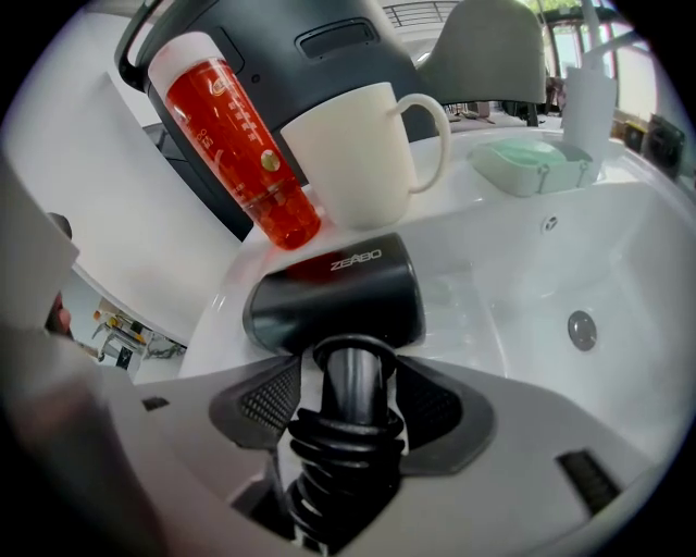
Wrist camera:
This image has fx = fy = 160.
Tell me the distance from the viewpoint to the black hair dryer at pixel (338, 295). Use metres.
0.095
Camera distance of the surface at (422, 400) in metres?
0.069
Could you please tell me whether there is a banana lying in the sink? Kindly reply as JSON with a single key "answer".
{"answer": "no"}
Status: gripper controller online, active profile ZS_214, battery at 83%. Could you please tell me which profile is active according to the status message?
Profile ZS_214.
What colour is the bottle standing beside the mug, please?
The bottle is red with a white cap.
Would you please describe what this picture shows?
A wrist or gripper camera looks down at a white sink with a black object marked with lettering, a pale mug, a red bottle and a pale green soap dish around it.
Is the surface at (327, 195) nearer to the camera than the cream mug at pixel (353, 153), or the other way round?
cream mug at pixel (353, 153)
